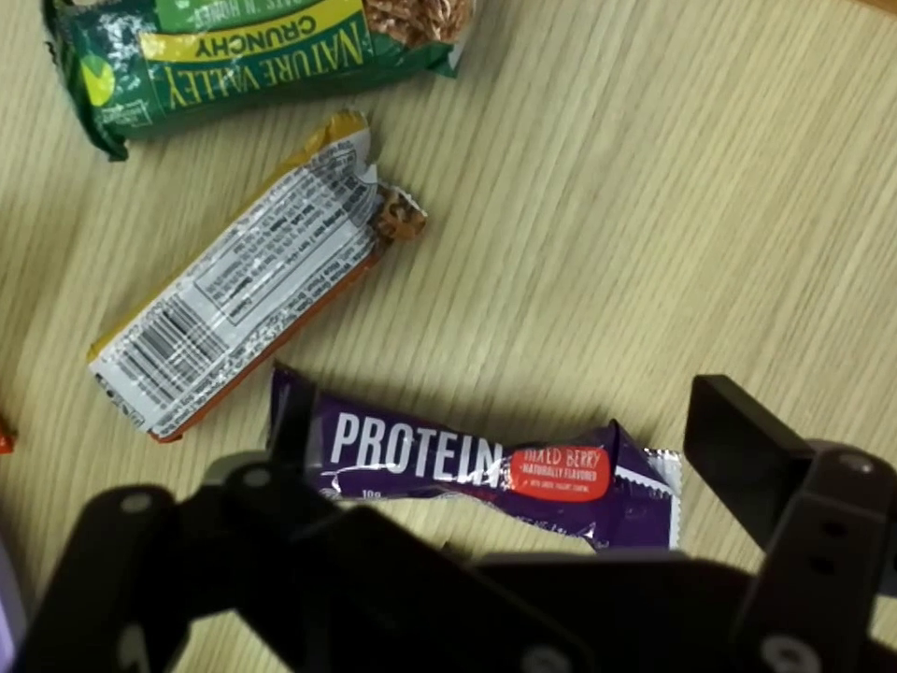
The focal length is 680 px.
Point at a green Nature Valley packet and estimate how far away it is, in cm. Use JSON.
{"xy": [259, 66], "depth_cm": 20.1}
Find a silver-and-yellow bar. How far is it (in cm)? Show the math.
Pixel: (239, 280)
Edges: (112, 400), (377, 174)
Apparent size = √((377 − 112)² + (400 − 174)²) = 348 px
Physical size ≈ 11.6 cm
Depth = focal length × physical size ÷ apparent size = 680 × 11.6 ÷ 348 = 22.7 cm
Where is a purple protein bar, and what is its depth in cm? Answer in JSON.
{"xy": [417, 448], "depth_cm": 22.5}
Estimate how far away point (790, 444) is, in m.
0.126
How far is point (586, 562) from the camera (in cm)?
9.6
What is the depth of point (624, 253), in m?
0.238
